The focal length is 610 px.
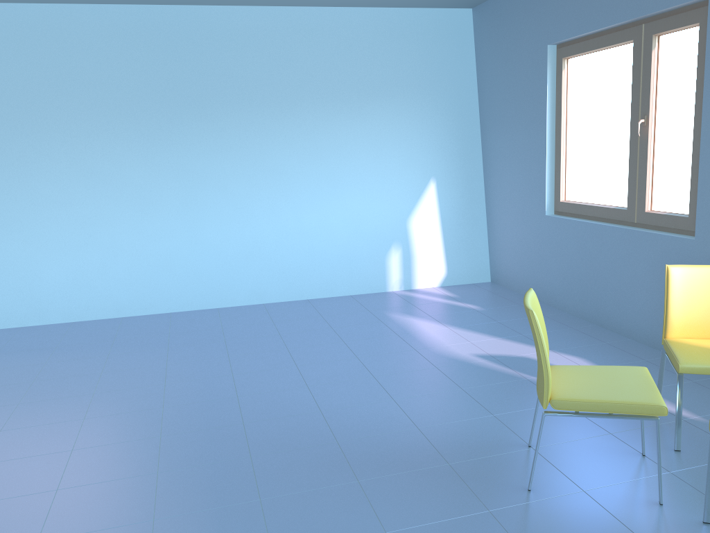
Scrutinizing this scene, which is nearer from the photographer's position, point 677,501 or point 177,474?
point 677,501

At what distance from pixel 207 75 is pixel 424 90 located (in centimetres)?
191

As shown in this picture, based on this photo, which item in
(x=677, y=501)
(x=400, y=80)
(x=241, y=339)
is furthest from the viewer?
(x=400, y=80)

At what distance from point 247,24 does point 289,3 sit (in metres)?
0.39

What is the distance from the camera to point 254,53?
16.9 feet

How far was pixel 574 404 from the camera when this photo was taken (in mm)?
2207

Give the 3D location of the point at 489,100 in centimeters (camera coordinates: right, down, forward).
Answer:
(120, -147, 548)

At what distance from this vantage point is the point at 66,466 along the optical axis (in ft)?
8.78

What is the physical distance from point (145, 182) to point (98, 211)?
0.44 meters

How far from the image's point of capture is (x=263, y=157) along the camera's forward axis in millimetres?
5211

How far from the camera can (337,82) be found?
5.35 m

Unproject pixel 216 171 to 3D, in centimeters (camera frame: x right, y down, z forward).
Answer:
(-115, -79, 512)

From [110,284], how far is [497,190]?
135 inches

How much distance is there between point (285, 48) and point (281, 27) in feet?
0.59

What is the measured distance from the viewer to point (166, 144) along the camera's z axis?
5.01 meters

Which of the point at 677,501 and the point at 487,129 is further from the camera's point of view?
the point at 487,129

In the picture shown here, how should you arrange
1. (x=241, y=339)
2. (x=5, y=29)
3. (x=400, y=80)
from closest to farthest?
(x=241, y=339) < (x=5, y=29) < (x=400, y=80)

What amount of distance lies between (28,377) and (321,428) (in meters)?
2.07

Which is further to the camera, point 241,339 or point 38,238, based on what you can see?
point 38,238

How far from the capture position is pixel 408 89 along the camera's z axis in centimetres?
552

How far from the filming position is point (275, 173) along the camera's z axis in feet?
17.2

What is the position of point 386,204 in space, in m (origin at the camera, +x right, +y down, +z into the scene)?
(0.28, -0.56, 5.50)

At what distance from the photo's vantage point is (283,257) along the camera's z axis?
5.34 m
